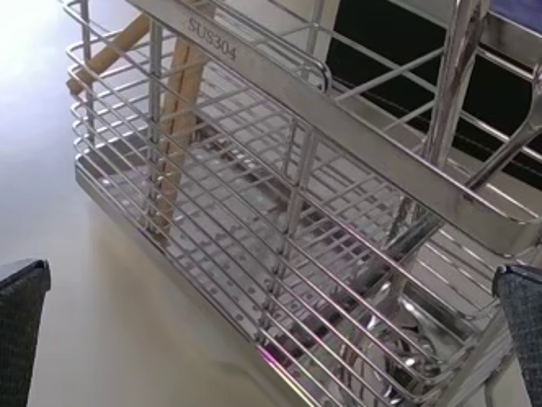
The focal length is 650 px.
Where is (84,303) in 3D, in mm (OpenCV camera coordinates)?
(-86, 46, 286)

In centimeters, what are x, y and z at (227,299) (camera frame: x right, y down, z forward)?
(-2.0, 4.4, 29.3)

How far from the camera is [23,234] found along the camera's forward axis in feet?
1.024

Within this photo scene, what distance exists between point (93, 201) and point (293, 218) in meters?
0.163

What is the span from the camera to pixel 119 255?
1.026 feet

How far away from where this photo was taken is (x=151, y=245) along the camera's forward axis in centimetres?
30.5

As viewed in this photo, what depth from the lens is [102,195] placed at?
0.323 metres

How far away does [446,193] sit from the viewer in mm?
156

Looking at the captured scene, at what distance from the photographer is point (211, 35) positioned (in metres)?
0.198

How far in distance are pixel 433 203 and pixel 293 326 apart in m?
0.126

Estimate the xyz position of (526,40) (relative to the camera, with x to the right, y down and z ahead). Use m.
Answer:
(0.082, -0.053, 0.226)

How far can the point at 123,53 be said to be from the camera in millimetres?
253

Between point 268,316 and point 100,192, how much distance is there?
0.123 meters

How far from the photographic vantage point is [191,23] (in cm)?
20.4

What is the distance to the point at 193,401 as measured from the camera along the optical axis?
0.258 metres

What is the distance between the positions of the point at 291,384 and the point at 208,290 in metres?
0.060

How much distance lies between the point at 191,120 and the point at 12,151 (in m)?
0.131

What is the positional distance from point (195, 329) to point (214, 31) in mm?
141
